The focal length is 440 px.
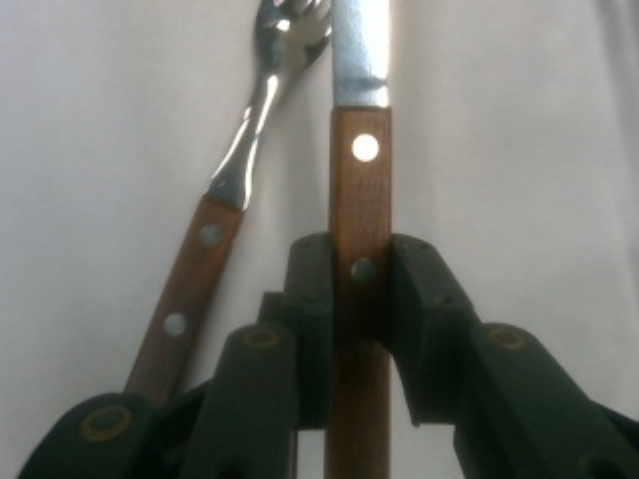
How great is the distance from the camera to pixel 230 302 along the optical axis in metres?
0.13

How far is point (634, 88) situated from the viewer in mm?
151

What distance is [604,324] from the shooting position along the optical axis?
14.8 centimetres

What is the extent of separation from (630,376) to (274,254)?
0.13 m

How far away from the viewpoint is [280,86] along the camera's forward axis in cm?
13.7

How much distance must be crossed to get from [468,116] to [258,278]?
0.09m

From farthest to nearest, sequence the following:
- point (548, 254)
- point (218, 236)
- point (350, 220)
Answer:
1. point (548, 254)
2. point (218, 236)
3. point (350, 220)

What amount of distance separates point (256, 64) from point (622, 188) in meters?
0.13

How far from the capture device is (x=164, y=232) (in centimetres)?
13.2

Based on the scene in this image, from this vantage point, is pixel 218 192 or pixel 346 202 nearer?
pixel 346 202

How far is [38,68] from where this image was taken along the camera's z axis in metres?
0.13

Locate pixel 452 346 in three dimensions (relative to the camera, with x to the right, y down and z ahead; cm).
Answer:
(2.1, 1.7, 6.8)

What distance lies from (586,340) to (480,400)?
0.11m

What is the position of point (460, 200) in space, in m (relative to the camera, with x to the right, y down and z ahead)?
(0.046, -0.013, 0.143)

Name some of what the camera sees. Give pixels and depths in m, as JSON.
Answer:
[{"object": "knife handle", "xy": [358, 190], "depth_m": 0.085}]

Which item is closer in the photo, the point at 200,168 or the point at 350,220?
the point at 350,220

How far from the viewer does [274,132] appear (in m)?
0.14

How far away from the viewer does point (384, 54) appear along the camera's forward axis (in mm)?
87
